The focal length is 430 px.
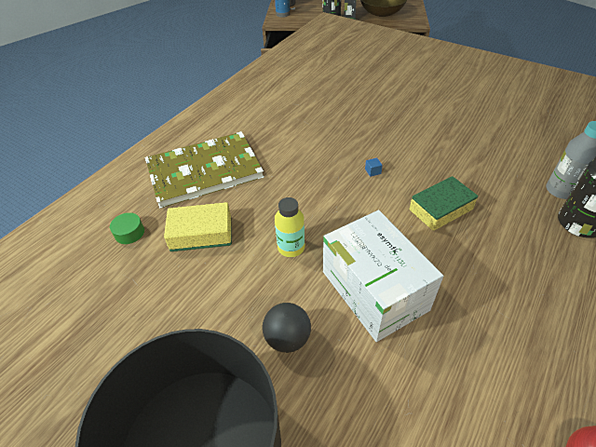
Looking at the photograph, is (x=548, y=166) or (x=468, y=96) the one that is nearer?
(x=548, y=166)

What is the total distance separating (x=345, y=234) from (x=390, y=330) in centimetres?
14.8

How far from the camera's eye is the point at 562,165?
2.446 ft

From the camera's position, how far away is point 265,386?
49.8 centimetres

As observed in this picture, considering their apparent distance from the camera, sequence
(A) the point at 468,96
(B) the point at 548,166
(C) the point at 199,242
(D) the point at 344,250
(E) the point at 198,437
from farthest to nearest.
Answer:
(A) the point at 468,96 > (B) the point at 548,166 > (C) the point at 199,242 > (D) the point at 344,250 > (E) the point at 198,437

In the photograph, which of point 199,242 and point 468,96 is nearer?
point 199,242

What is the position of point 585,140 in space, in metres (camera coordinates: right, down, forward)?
(0.469, -0.136, 0.700)

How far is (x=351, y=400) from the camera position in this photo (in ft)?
1.805

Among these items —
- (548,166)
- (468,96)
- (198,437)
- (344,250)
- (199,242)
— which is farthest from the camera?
(468,96)

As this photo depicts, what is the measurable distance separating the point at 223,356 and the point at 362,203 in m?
0.385

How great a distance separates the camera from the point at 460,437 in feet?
1.698

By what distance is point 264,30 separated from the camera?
153.0 centimetres

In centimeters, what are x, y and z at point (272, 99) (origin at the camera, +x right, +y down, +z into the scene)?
(-6.1, -29.7, 102.4)

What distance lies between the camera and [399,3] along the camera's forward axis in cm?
157.3

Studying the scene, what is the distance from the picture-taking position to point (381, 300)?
0.543 metres

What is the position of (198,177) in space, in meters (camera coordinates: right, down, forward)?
(-0.190, -0.088, 0.821)

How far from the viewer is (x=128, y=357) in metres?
0.479

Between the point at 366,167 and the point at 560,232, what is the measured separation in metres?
0.351

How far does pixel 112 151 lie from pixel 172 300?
1494 mm

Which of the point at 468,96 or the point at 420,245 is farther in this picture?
the point at 468,96

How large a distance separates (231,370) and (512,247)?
48.8cm

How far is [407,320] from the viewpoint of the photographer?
0.609 meters

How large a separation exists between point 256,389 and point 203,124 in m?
0.620
